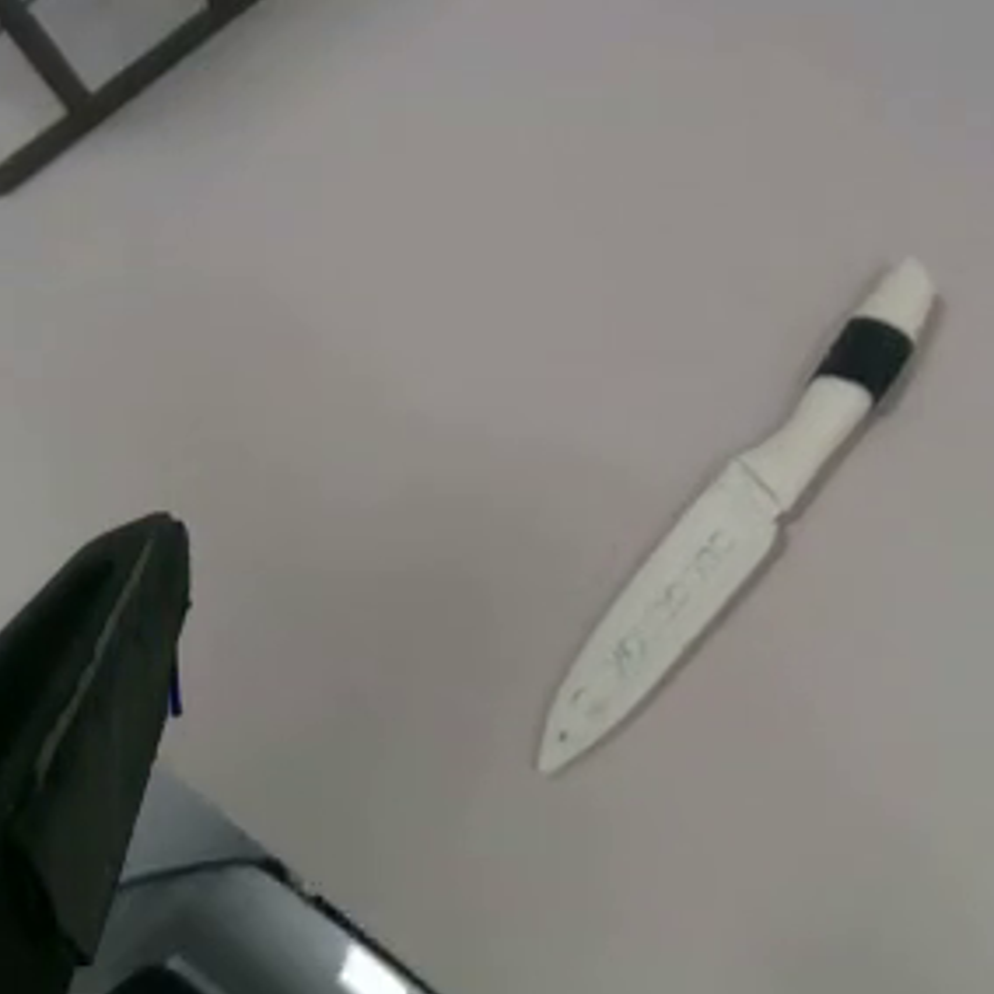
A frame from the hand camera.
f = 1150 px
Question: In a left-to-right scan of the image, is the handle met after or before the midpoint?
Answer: after

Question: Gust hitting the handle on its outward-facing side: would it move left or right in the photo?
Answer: left

